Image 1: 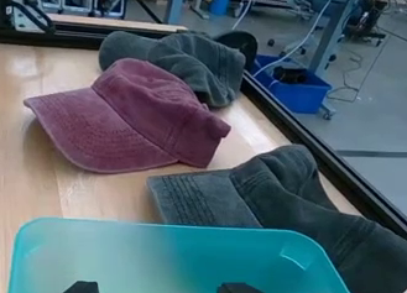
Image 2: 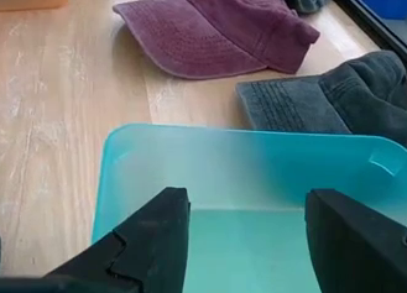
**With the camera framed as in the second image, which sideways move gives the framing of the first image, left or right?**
Right.

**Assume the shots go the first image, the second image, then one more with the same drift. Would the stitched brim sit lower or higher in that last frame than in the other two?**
Higher.

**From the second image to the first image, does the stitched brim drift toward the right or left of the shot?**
Left.

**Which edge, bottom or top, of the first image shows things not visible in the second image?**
Top.

